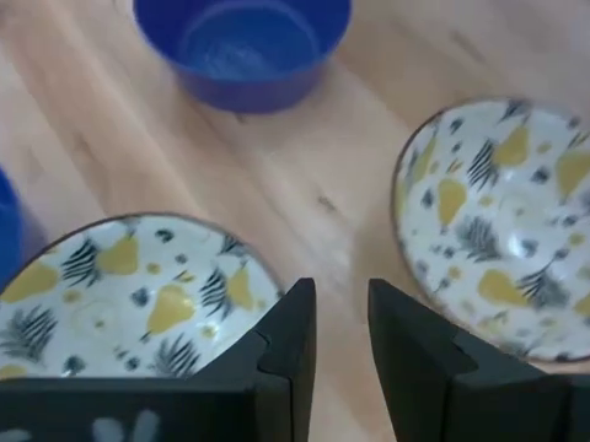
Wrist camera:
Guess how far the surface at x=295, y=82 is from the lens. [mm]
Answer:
209 millimeters
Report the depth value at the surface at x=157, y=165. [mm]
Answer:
225 millimeters
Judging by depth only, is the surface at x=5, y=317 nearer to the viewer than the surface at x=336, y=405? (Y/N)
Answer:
Y
